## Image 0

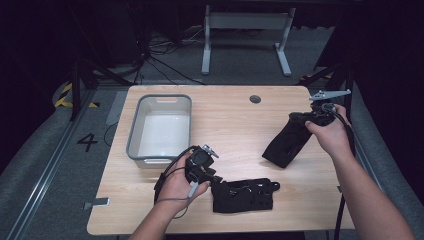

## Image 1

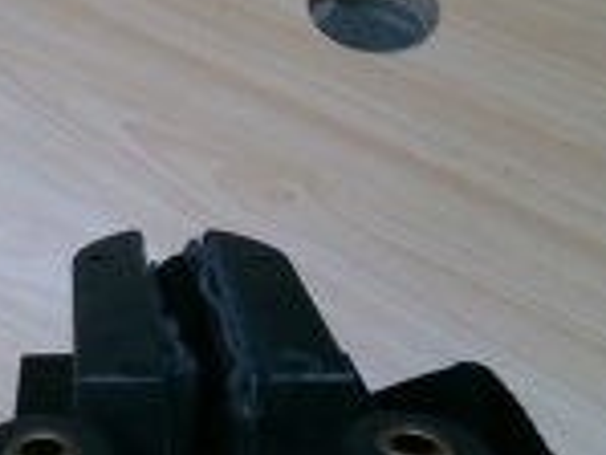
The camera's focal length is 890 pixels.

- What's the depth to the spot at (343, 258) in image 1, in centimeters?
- The camera is 29.7 centimeters from the spot at (343, 258) in image 1.
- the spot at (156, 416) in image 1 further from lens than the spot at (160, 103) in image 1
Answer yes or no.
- No.
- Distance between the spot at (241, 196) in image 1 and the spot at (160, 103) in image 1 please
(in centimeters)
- They're about 5.0 centimeters apart.
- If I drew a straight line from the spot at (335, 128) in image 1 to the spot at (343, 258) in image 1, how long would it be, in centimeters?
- It's about 5.4 centimeters.
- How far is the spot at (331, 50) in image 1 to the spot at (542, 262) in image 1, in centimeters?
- About 10.9 centimeters, straight-line.
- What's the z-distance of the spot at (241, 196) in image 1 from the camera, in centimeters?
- Around 30.4 centimeters.
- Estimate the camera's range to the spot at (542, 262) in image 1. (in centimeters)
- I'd say 30.6 centimeters.
